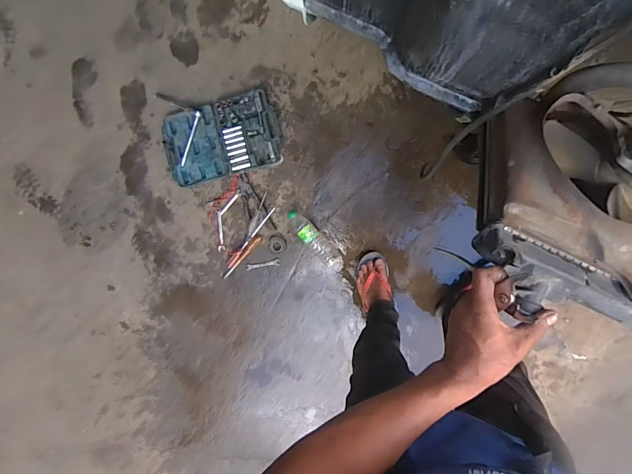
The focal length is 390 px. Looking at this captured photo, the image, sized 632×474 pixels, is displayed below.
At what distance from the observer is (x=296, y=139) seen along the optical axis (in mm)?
1253

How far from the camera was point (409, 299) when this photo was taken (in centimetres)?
129.2

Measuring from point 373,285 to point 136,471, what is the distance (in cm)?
110.4

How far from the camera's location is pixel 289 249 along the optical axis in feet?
4.259

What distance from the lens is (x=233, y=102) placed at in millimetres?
1228

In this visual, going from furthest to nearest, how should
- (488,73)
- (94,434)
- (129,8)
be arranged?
1. (94,434)
2. (129,8)
3. (488,73)

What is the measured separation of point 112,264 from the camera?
1.340m

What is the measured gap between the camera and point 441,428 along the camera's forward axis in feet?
1.579

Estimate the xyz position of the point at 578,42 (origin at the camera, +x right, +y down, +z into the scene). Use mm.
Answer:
(259, -192, 385)

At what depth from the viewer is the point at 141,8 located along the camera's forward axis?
123.6 cm

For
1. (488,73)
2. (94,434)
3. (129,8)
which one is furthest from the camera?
(94,434)

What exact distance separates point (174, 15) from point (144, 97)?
278 millimetres

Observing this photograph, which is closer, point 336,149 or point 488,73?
point 488,73

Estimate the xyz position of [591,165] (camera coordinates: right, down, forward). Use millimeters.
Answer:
(370, -96, 525)

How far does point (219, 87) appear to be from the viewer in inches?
48.73

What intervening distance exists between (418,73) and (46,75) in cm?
130.3

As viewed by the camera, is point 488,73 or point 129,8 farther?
point 129,8

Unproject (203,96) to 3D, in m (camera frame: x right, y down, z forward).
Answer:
(-0.361, -0.452, 1.239)

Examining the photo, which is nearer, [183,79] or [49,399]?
[183,79]

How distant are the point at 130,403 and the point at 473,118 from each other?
55.80 inches

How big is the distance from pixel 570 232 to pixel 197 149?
109.0 centimetres

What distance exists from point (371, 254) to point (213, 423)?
816 millimetres

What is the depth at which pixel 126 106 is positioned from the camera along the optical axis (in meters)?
1.277
